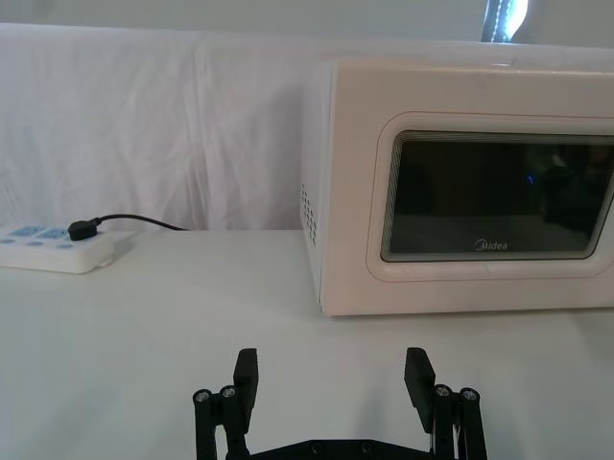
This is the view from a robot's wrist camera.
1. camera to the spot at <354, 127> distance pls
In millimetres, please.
around 312 mm
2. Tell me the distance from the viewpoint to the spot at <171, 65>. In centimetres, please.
around 59.4 cm
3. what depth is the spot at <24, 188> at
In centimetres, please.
around 63.6 cm
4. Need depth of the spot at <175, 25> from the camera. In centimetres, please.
around 76.3 cm
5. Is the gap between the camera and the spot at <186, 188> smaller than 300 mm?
no
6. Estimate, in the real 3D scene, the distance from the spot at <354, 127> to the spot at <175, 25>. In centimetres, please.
around 63.9 cm
